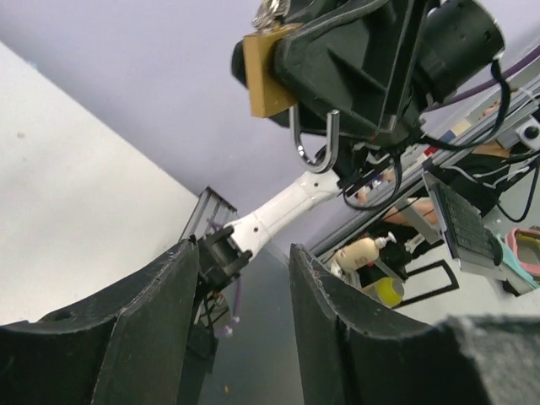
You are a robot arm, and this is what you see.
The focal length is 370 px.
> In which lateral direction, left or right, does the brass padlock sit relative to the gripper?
right
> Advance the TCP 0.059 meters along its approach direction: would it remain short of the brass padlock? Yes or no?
no
